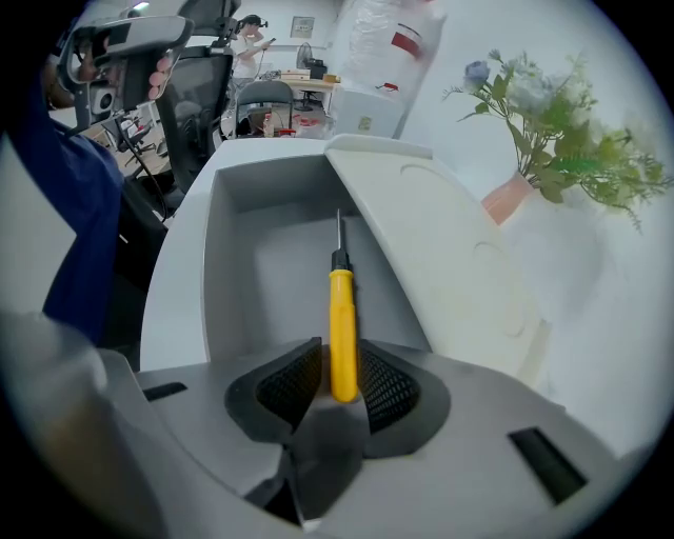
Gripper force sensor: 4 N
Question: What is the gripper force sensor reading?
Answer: 4 N

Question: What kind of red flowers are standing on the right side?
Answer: The flowers aren't red; they're white and pale blue.

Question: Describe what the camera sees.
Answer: A gripper is holding a tool above a grey compartment in a white surface, with a pale panel lying beside it. Flowers with green leaves stand in a pinkish holder on the right. Behind are chairs, a desk and people in a cluttered workspace.

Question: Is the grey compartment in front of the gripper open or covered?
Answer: It is open, with its inside visible.

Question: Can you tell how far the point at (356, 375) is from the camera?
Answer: The distance from the camera to the point at (356, 375) comes out to 10.4 centimeters.

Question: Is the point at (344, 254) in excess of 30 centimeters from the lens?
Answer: no

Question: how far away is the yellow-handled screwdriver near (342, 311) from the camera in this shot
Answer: Judging by eye, the yellow-handled screwdriver near (342, 311) is 11.8 centimeters from the camera.

